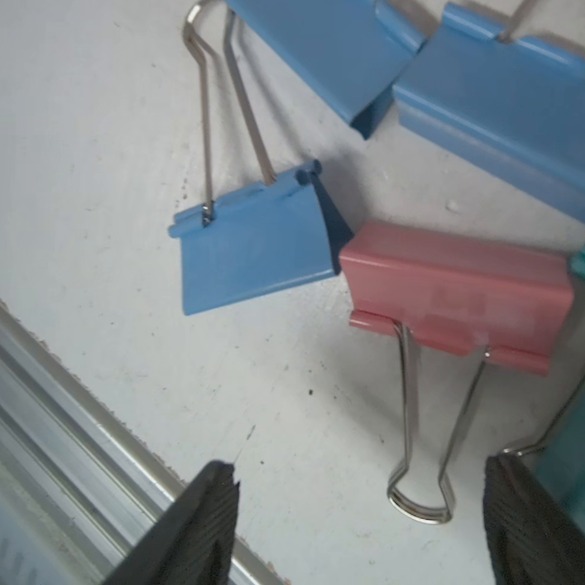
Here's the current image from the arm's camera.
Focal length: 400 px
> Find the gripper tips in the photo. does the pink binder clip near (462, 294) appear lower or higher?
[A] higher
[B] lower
A
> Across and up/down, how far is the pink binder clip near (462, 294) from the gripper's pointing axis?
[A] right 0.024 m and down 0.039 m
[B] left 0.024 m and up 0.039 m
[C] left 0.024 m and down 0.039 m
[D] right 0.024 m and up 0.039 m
D
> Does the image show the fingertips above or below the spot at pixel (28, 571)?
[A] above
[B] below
A
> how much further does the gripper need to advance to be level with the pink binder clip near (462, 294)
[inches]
0.4 in
